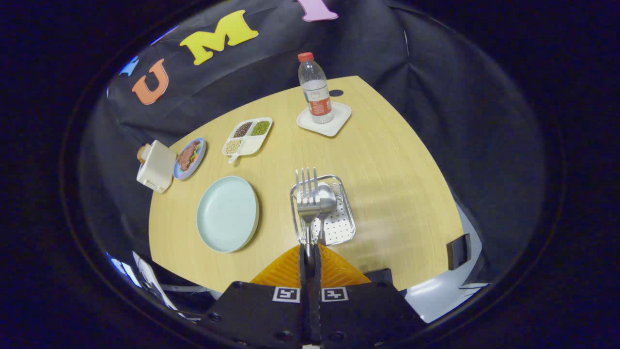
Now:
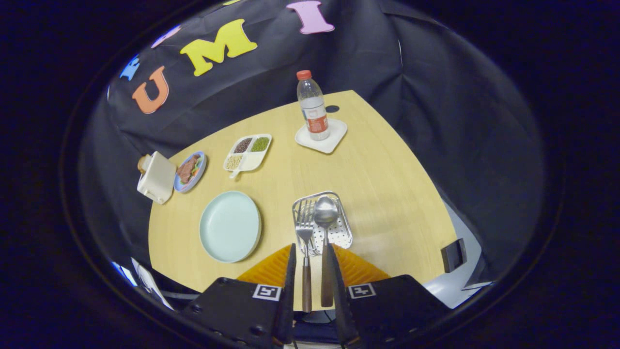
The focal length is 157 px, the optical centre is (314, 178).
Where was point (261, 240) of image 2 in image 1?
[258, 227]
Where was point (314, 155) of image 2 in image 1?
[316, 138]
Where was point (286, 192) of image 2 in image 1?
[285, 177]
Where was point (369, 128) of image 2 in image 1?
[374, 113]
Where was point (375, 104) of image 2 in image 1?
[381, 90]
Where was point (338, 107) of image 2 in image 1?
[342, 92]
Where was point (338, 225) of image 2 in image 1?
[340, 213]
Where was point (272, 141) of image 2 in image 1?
[273, 125]
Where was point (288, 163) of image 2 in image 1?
[289, 146]
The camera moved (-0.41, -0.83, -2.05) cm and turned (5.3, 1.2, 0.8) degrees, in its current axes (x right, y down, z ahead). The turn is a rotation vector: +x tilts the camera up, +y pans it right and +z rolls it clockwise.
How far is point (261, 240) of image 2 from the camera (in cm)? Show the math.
In image 1: (258, 227)
Lens distortion: too large to triangulate
Estimated depth ~ 30.1 cm
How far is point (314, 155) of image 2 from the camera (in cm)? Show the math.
In image 1: (316, 138)
Lens distortion: too large to triangulate
Estimated depth ~ 41.9 cm
